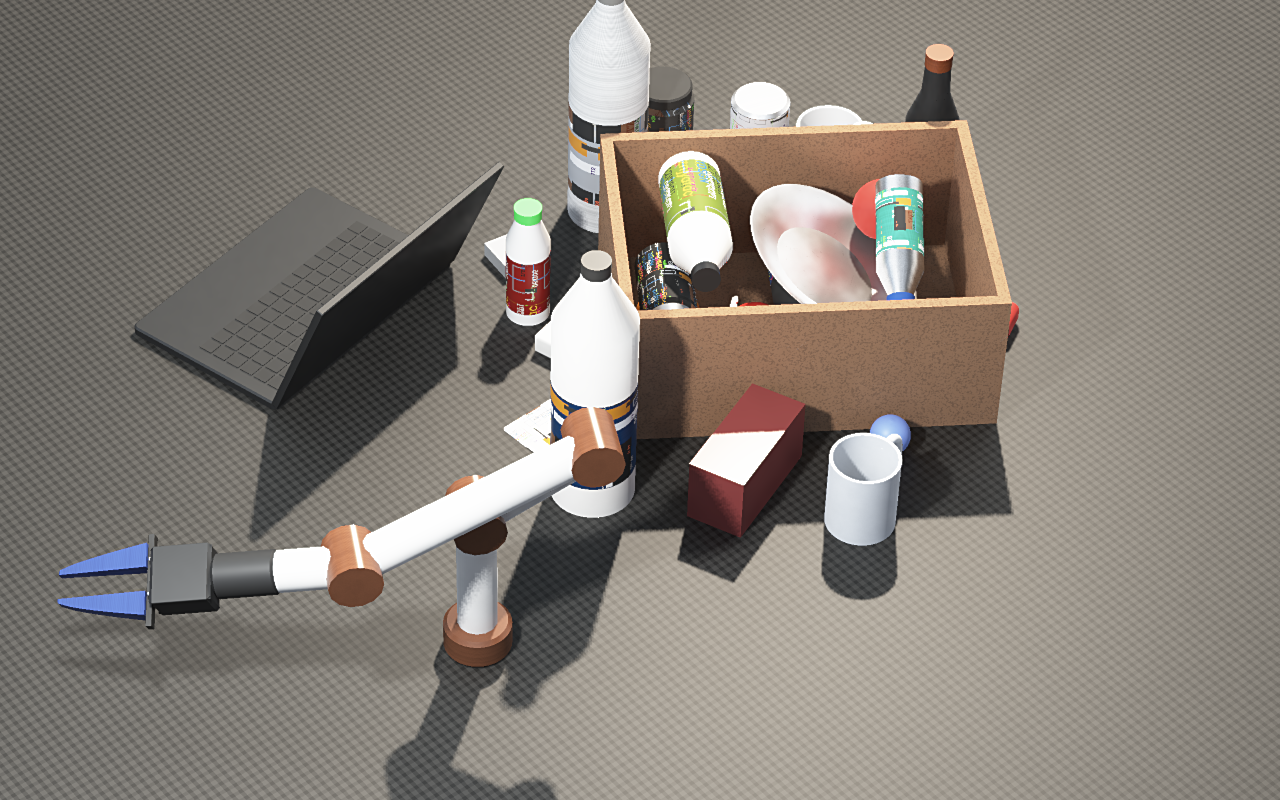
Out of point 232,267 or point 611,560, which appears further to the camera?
point 232,267

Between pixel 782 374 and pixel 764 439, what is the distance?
0.299 ft

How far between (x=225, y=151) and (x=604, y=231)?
505 millimetres

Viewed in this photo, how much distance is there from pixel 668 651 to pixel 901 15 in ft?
3.562

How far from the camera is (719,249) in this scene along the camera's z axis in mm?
3601

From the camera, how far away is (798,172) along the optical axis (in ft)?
12.438

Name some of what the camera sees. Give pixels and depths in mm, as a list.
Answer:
- bottle (899, 235): 3642 mm
- plate (815, 246): 3724 mm

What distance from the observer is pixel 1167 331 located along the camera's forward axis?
149.16 inches

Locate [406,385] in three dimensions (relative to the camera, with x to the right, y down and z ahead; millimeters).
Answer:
(-249, -15, 3699)

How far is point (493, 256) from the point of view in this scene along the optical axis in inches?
151.00

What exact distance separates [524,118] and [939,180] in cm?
51.9

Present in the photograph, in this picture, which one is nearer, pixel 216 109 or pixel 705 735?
pixel 705 735

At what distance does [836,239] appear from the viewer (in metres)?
3.752

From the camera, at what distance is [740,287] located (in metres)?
3.821

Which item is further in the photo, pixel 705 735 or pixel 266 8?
pixel 266 8

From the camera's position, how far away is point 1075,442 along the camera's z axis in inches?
144.01

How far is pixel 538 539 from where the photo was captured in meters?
3.536

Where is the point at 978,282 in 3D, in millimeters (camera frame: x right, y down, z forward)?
(359, -124, 3678)
